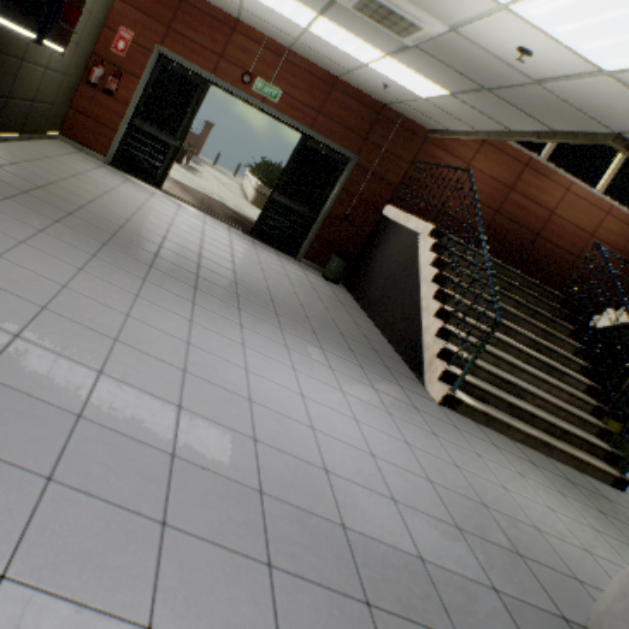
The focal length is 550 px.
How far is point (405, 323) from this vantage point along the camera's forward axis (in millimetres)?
8175

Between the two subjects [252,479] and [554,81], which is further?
[554,81]

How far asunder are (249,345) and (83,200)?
3.14 metres

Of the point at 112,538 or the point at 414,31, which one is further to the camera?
the point at 414,31

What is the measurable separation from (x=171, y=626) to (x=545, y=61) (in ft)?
16.4

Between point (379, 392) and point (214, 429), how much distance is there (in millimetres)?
2756

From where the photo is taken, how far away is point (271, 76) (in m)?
9.59

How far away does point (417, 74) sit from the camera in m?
7.19

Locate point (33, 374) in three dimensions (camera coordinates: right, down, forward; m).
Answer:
(-1.44, 0.30, 2.67)

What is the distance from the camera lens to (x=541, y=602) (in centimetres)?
354

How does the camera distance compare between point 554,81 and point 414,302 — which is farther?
point 414,302

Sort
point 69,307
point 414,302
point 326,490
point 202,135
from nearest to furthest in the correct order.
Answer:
1. point 326,490
2. point 69,307
3. point 414,302
4. point 202,135

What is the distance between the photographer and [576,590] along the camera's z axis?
13.0 feet

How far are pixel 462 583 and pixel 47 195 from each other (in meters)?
5.28

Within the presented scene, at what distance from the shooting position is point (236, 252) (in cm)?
837

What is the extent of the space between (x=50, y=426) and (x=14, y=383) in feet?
1.08

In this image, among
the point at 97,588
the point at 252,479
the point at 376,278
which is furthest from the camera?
the point at 376,278

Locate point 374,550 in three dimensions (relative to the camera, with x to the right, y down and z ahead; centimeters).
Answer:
(29, 122, 301)

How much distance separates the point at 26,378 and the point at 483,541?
302 centimetres

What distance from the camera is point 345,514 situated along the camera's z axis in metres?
3.17

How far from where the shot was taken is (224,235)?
919cm

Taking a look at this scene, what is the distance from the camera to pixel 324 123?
10029 mm

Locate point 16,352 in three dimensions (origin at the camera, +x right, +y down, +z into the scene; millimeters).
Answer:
(-1587, 198, 2757)
